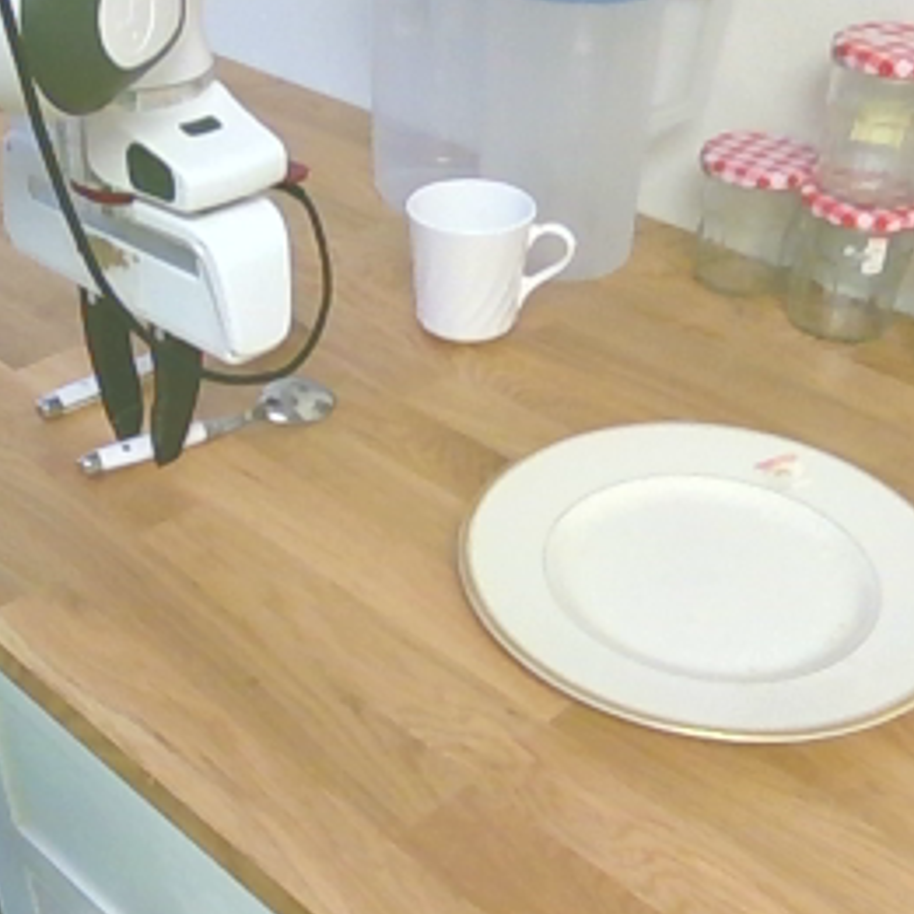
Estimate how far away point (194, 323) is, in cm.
69.1
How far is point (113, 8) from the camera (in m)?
0.546
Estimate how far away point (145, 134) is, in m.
0.639
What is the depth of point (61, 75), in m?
0.545
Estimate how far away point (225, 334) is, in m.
0.674
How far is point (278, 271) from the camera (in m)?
0.674
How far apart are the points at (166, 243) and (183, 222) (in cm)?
3.8
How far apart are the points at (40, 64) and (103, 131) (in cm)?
10.4
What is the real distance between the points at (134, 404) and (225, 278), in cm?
17.8
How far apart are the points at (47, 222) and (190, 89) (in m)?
0.134
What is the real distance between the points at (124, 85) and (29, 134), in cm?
17.4
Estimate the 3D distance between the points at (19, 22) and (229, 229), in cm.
14.6
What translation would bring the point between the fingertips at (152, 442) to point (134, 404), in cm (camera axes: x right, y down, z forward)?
-1.2, -2.3, 0.7
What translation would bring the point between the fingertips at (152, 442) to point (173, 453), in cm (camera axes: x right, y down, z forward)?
1.7, 0.9, -3.0
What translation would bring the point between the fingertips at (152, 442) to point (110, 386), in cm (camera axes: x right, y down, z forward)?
-2.2, -3.1, -1.3
